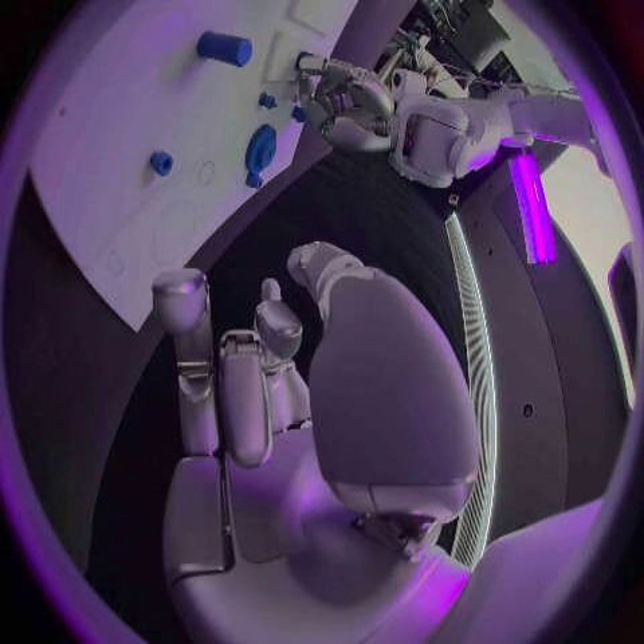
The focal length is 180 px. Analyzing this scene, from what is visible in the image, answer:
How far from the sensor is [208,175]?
0.16 metres

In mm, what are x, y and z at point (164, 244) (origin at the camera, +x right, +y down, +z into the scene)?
(-165, -66, 146)

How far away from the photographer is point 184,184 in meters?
0.13

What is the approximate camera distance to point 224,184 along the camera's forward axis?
0.20 m

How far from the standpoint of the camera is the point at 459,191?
5.682ft

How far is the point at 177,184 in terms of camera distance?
12.3cm

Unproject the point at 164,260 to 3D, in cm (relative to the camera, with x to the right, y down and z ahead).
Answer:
(-17.4, -5.5, 15.8)

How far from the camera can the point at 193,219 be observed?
0.18 m

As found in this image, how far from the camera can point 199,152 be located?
0.12 metres

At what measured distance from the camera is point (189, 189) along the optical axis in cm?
14.3
